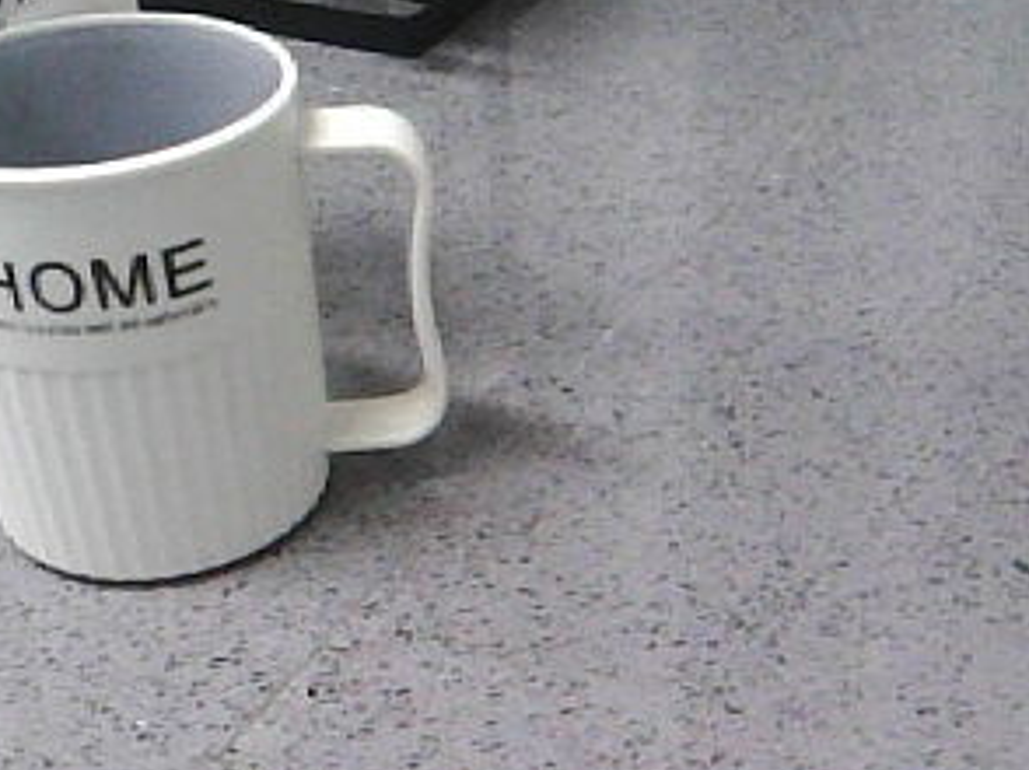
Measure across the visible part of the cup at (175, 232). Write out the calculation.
Real size: about 11.3 cm
Endpoints: (103, 16), (278, 537)
Size in the image = sqrt((278 - 103)^2 + (537 - 16)^2) = 550 px
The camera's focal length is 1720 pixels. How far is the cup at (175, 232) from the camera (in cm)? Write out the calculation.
Depth = focal length * real size / size in the image = 1720 * 11.3 / 550 = 35.3 cm
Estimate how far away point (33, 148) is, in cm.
36.2
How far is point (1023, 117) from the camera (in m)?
0.56
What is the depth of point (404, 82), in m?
0.58
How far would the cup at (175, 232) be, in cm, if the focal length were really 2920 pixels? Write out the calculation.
Depth = focal length * real size / size in the image = 2920 * 11.3 / 550 = 60.0 cm
